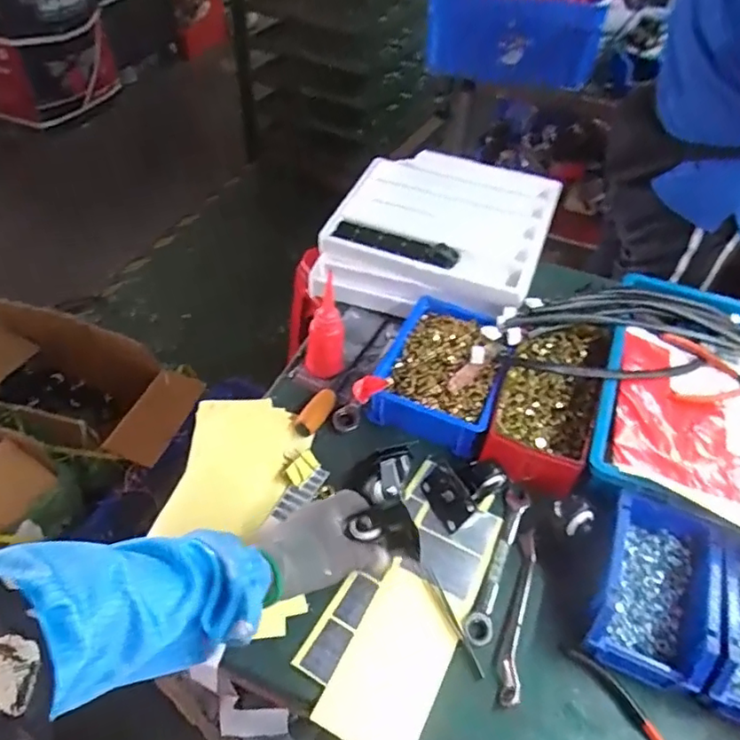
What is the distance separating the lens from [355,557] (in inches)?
21.03

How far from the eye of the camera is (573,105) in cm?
187.5

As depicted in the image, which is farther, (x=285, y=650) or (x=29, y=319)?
(x=29, y=319)

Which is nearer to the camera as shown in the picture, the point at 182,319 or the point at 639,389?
the point at 639,389

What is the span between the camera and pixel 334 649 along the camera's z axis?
0.55 metres

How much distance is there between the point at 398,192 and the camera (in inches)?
36.74

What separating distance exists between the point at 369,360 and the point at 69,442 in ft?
2.66

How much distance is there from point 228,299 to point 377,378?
1.39 meters

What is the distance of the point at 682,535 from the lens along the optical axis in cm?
61.3

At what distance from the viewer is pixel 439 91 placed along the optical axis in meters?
2.61

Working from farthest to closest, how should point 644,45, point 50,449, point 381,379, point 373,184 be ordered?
point 644,45 > point 50,449 > point 373,184 > point 381,379

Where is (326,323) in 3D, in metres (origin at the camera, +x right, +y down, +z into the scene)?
(-0.055, -0.059, 0.728)

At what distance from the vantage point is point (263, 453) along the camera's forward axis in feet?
2.24

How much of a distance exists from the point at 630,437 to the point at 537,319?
0.19m

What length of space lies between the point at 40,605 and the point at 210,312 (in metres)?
1.72

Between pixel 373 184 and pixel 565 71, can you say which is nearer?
pixel 373 184

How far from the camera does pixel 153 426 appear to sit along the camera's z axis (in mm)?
1539

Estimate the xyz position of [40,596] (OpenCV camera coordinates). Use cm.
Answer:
(-18.8, 12.9, 32.8)

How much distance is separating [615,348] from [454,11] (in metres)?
1.00

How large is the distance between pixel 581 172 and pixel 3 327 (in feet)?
6.08

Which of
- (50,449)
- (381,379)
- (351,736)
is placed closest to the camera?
(351,736)

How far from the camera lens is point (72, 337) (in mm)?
1530

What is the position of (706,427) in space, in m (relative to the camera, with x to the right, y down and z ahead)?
(0.403, 0.068, 0.691)
